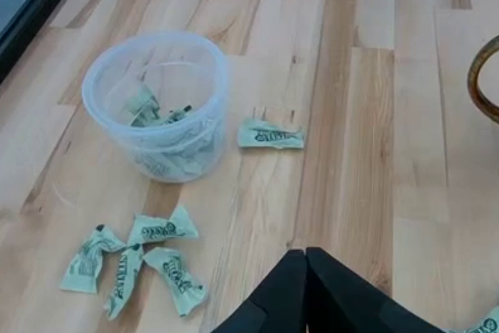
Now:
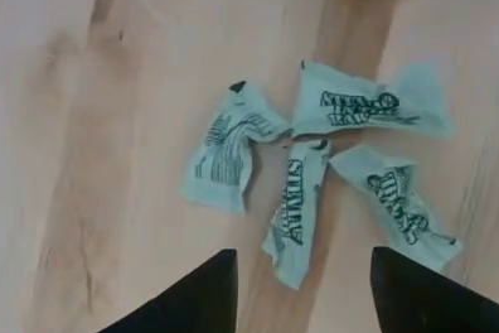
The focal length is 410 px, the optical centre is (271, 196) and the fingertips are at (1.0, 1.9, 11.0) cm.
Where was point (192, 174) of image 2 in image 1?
[68, 272]
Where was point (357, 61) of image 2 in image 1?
[162, 213]
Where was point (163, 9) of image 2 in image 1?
[67, 197]
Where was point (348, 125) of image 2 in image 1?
[152, 239]
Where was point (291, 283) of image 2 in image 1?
[115, 319]
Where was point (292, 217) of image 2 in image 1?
[119, 284]
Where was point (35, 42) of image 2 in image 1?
out of view
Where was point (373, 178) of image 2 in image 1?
[165, 264]
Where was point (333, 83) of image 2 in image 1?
[147, 223]
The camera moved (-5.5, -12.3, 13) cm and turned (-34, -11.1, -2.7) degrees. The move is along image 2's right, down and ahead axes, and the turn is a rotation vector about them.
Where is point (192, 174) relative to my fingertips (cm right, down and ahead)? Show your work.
Match in image 1: (68, 272)
Lens distortion: small
Without the rotation = (68, 272) rotated by (34, 11.1, 2.7) degrees = (152, 13)
Disparity in y = 13 − 174 = -161 px
Pixels from centre = 13 − 196 = -183 px
Depth = (focal length × move down − pixels from centre × move ahead) ÷ disparity = (410 × (-12.3) − (-183) × 13) ÷ (-161) = (-5043 − (-2379)) ÷ (-161) = -2664 ÷ (-161) = 16.5 cm
Right of the camera = (x − centre x) × depth ÷ focal length = (192 − 271) × 16.5 ÷ 410 = -3.2 cm
Down from the camera = (y − centre y) × depth ÷ focal length = (174 − 196) × 16.5 ÷ 410 = -0.9 cm
From the fingertips = (right, down, depth) − fingertips = (-3.2, -0.9, 16.5) − (1.0, 1.9, 11.0) = (-4.2, -2.8, 5.5) cm
If I closed now, would that point be between the fingertips? no
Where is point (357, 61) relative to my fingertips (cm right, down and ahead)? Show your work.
Match in image 1: (162, 213)
Lens distortion: small
Without the rotation = (162, 213) rotated by (34, 11.1, 2.7) degrees = (241, -57)
Disparity in y = -57 − 61 = -118 px
Pixels from centre = -57 − 196 = -253 px
Depth = (focal length × move down − pixels from centre × move ahead) ÷ disparity = (410 × (-12.3) − (-253) × 13) ÷ (-118) = (-5043 − (-3289)) ÷ (-118) = -1754 ÷ (-118) = 14.9 cm
Right of the camera = (x − centre x) × depth ÷ focal length = (357 − 271) × 14.9 ÷ 410 = 3.1 cm
Down from the camera = (y − centre y) × depth ÷ focal length = (61 − 196) × 14.9 ÷ 410 = -4.9 cm
From the fingertips = (right, down, depth) − fingertips = (3.1, -4.9, 14.9) − (1.0, 1.9, 11.0) = (2.1, -6.8, 3.9) cm
If I closed now, would that point be between the fingertips? no
